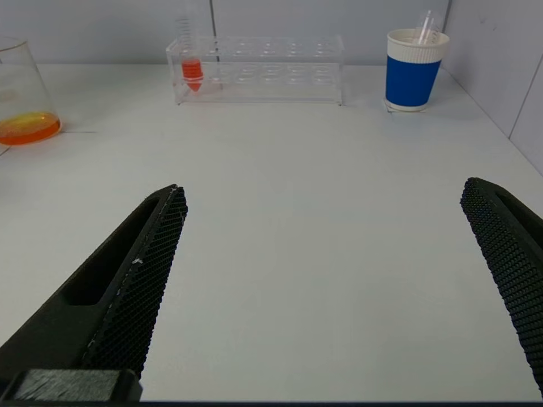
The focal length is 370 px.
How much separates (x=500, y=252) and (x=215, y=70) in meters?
0.54

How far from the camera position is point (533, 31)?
0.38 m

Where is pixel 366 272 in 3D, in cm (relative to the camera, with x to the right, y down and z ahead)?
(7.3, 5.3, 27.7)

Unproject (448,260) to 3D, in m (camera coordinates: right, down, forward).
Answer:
(0.141, 0.045, 0.283)

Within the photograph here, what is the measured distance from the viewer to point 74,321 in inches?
3.04

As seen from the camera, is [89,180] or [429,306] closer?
[429,306]

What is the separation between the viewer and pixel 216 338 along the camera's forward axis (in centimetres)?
24.0

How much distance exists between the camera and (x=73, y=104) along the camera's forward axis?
545 mm

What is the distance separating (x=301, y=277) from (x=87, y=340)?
0.21 metres

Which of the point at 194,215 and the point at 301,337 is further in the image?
the point at 194,215

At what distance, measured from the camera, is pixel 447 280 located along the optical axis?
26.7 cm

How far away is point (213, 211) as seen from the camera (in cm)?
34.2

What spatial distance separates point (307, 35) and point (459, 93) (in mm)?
274

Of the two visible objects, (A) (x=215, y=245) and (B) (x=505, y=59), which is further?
(B) (x=505, y=59)

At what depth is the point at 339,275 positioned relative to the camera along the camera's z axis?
277 millimetres

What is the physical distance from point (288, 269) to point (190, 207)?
0.12 metres

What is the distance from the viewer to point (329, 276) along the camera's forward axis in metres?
0.28

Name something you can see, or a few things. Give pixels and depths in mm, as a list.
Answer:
- rack [259,68]: 584 mm
